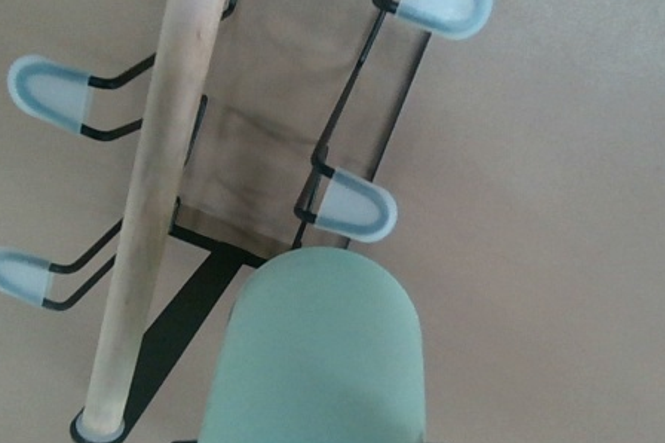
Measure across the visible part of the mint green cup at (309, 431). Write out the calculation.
Physical size ≈ 5.7 cm
Edges: (201, 431), (425, 431)
Size in pixels = 425 − 201 = 224 px
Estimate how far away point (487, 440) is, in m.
0.405
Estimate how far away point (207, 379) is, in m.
0.411
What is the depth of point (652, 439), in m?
0.389
